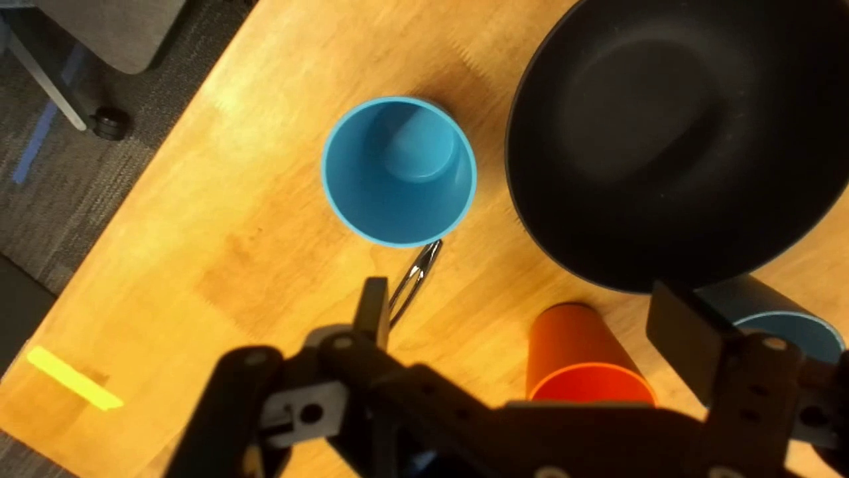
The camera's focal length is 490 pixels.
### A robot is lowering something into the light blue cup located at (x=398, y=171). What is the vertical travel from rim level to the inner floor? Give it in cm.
8.2

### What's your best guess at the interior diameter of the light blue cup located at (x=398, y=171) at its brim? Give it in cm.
6.9

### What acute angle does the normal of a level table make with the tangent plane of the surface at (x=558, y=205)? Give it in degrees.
27

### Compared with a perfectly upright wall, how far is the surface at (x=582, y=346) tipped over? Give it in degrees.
10

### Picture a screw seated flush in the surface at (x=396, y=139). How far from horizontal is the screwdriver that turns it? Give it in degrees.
87

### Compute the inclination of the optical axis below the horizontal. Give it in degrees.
65

